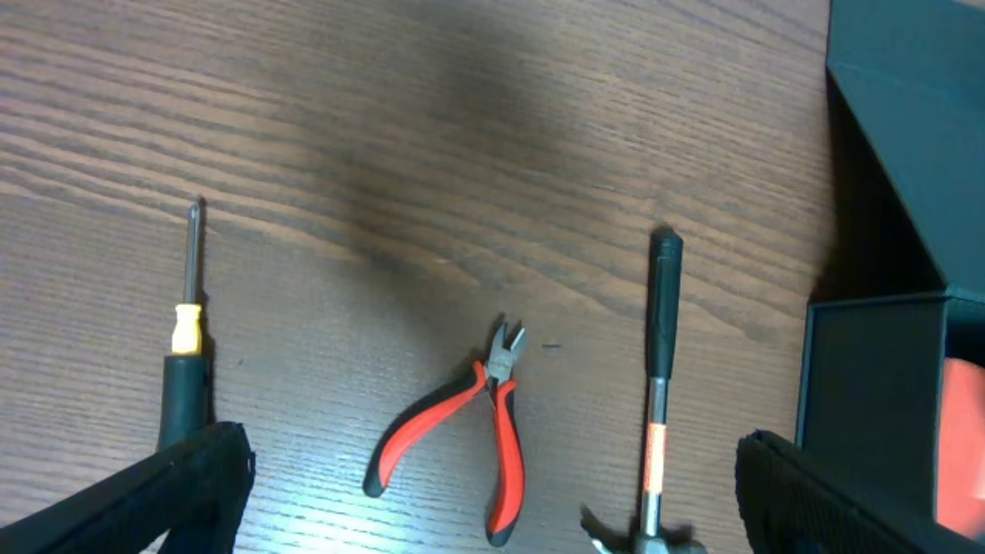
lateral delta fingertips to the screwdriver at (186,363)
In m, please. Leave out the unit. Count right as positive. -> -0.140
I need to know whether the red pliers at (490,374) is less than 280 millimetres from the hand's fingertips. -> yes
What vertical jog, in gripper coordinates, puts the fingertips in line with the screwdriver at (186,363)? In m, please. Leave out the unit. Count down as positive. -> 0.062
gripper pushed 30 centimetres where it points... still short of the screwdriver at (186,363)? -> no
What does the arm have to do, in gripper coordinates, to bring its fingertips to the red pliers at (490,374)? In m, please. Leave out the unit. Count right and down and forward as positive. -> (-0.003, 0.086, 0.139)
